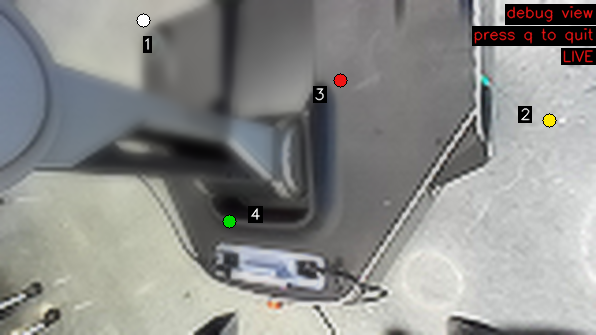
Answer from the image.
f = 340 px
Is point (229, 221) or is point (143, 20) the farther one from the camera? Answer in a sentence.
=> The more distant is point (143, 20).
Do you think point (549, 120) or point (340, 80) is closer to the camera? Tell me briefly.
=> point (340, 80)
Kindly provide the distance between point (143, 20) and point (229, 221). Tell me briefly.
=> Around 82 centimetres.
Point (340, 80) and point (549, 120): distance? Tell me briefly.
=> Looks like 43 centimetres.
